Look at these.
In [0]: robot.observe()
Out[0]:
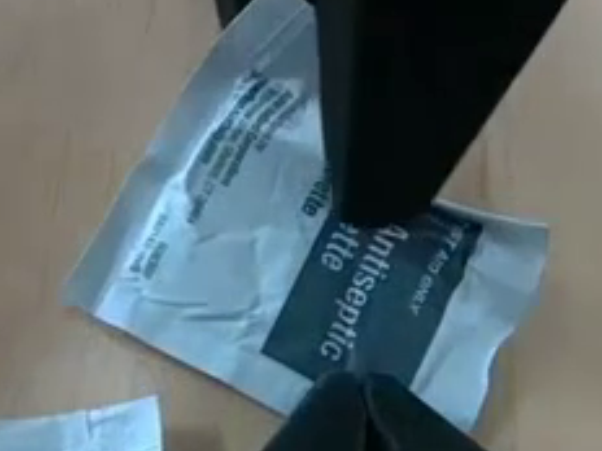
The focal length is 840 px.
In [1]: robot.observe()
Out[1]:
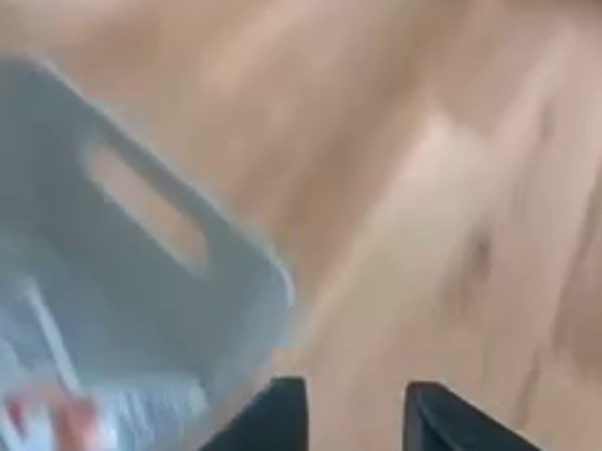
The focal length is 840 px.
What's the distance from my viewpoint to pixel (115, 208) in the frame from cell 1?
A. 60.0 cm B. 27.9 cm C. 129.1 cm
B
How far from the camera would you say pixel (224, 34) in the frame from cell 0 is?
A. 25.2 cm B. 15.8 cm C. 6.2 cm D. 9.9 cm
D
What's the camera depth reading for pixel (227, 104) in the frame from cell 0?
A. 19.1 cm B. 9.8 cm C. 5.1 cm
B
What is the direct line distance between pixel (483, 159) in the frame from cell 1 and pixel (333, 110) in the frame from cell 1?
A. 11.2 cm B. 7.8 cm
B
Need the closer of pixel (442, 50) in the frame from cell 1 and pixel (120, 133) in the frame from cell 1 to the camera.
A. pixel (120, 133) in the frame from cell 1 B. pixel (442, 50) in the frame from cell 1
A
